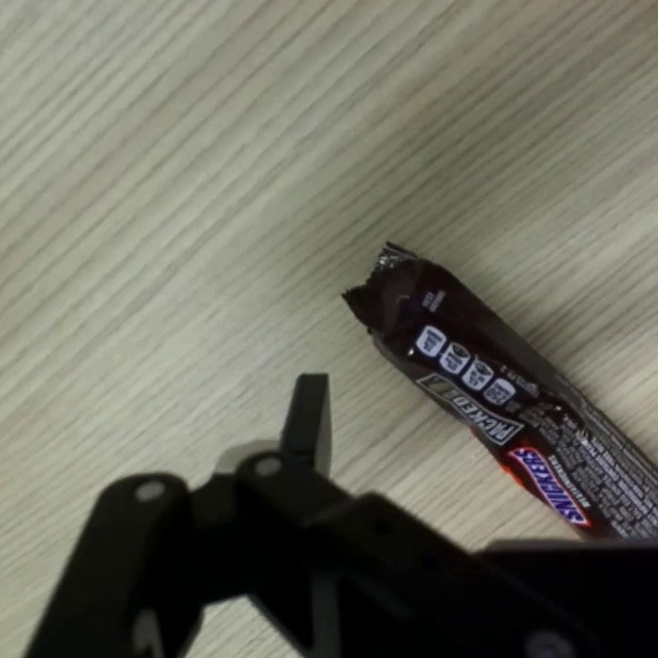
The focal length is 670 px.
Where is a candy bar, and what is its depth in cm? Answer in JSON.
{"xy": [524, 403], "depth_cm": 19.9}
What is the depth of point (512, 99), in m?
0.201
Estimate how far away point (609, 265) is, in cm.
21.3
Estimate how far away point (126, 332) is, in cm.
21.9
